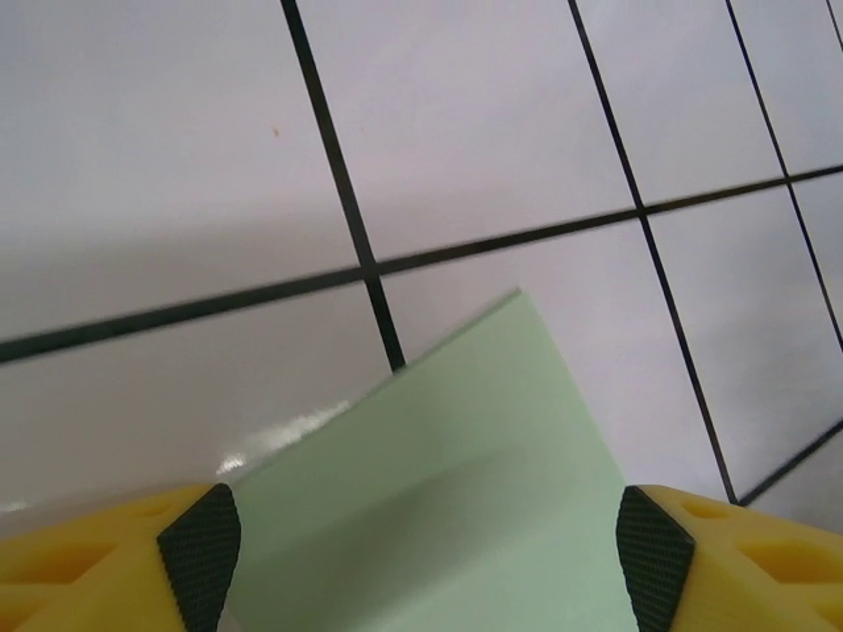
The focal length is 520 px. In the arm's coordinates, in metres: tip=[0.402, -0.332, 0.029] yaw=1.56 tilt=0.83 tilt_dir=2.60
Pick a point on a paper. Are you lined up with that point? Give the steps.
Paper: pixel (448, 514)
Going straight down, the gripper lands at: (379, 498)
Gap right in the picture ≈ 0.017 m
Gap up in the picture ≈ -0.004 m
Picture right, in the arm's axes = (cos(yaw), sin(yaw)) = (cos(1.56), sin(1.56)) = (0.011, 1.000)
Picture up, in the arm's axes = (-sin(yaw), cos(yaw)) = (-1.000, 0.011)
Move = gap right · picture right + gap up · picture up = 0.017 · (0.011, 1.000) + (-0.004) · (-1.000, 0.011) = (0.004, 0.017) m
New position = tip + move = (0.402, -0.332) + (0.004, 0.017) = (0.406, -0.315) m
Distance to move = √(0.004² + 0.017²) = 0.017 m
Lined up (within 0.02 m)? 0.017 < 0.02, so yes
